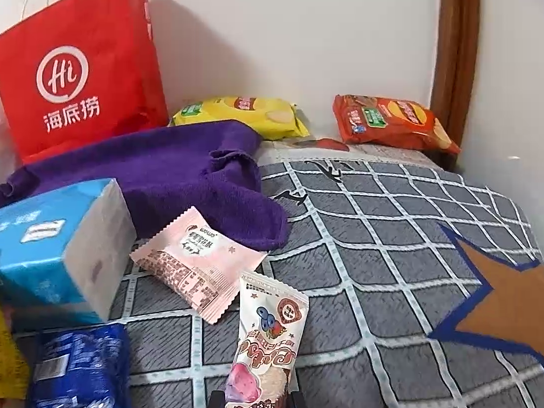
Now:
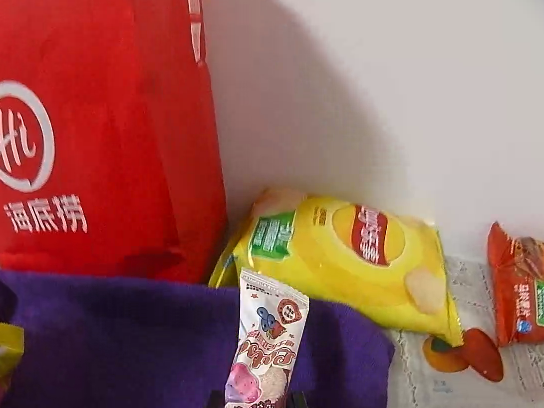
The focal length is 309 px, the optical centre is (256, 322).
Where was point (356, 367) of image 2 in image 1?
[234, 130]
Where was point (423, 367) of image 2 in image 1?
[285, 146]
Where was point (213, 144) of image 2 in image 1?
[159, 81]
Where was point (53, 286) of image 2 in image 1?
[71, 155]
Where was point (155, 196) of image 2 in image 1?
[136, 87]
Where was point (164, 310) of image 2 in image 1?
[139, 142]
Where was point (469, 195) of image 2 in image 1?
[310, 81]
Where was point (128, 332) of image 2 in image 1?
[118, 158]
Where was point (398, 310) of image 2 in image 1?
[261, 122]
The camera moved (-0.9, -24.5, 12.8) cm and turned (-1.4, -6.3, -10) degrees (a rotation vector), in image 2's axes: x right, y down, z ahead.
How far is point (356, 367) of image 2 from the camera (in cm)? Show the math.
Match in image 1: (234, 130)
Lens distortion: too large to triangulate
Estimated depth ~ 16.2 cm
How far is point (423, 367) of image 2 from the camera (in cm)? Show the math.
Match in image 1: (285, 146)
Lens distortion: too large to triangulate
Estimated depth ~ 19.5 cm
